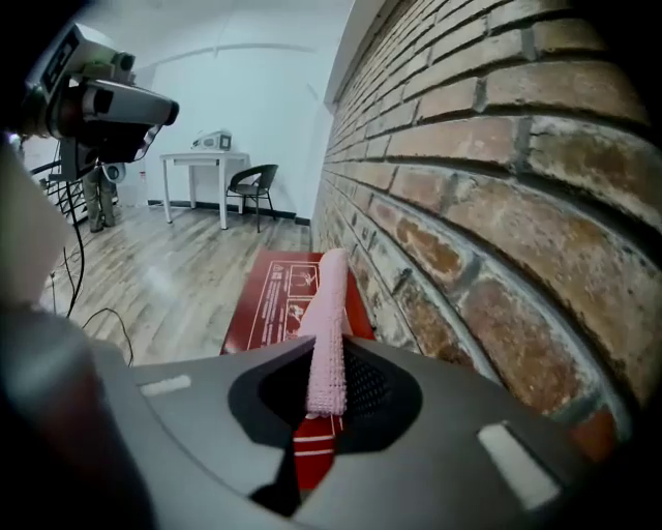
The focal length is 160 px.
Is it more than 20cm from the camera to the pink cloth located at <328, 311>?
No
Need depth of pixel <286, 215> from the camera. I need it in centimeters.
It's 200.3cm away.
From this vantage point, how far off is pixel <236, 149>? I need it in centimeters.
Its depth is about 146.7cm.
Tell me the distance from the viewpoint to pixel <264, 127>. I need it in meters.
Close to 1.384m.
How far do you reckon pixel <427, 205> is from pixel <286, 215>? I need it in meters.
Looks like 2.041m.
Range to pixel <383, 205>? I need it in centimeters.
Approximately 25.9cm.
